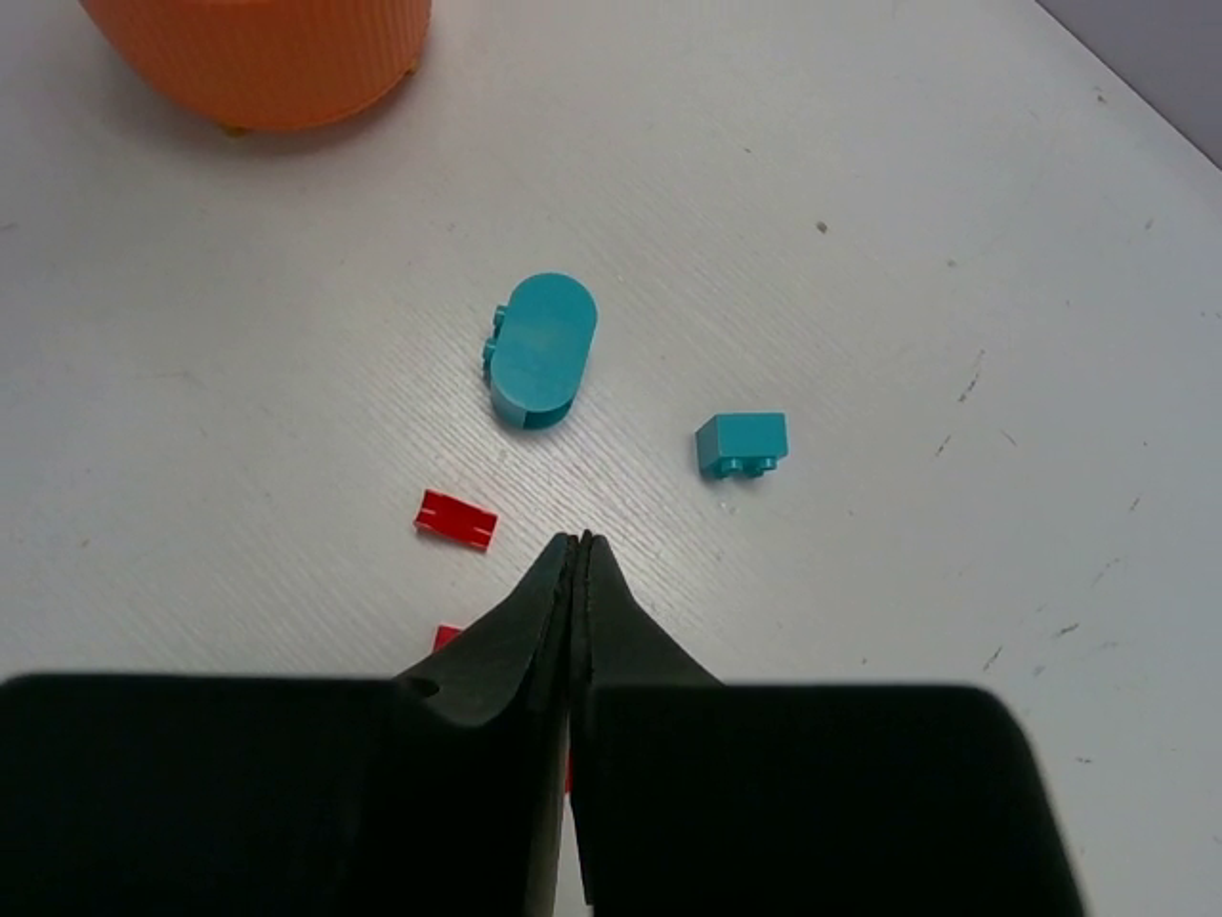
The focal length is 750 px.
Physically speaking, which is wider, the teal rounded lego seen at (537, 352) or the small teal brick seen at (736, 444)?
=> The teal rounded lego
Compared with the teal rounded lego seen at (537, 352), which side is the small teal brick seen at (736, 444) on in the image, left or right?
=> Right
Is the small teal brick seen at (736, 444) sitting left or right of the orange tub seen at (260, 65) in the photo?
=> Right
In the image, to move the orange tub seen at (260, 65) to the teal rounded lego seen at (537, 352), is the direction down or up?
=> Down
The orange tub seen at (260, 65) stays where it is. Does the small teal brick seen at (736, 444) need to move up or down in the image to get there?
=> Up
